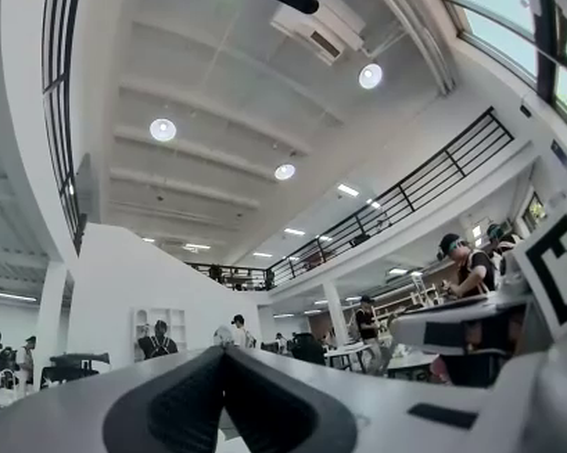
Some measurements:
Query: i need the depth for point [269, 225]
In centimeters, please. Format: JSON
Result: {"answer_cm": 882}
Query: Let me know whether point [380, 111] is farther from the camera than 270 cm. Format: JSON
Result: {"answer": true}
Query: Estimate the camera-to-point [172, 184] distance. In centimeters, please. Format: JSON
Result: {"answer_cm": 652}
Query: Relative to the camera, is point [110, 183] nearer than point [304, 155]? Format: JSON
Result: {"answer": true}
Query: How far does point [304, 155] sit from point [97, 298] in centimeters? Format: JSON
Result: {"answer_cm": 747}
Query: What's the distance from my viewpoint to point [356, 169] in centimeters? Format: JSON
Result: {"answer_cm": 669}
